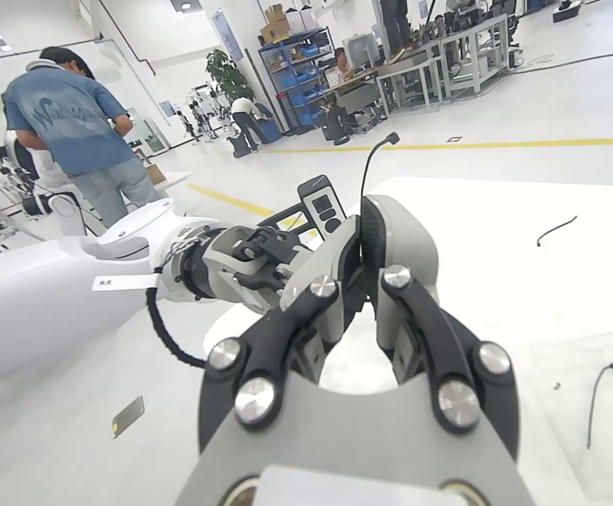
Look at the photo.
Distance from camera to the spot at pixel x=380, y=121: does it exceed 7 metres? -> No.
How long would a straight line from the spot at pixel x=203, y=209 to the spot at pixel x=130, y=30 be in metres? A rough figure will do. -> 5.1 metres.
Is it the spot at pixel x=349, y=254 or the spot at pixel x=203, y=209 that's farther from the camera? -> The spot at pixel x=203, y=209.
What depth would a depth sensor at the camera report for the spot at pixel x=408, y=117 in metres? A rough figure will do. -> 3.4 metres.
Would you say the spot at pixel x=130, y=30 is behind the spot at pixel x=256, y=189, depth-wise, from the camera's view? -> Yes.
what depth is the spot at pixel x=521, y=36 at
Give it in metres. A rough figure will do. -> 3.7 metres.
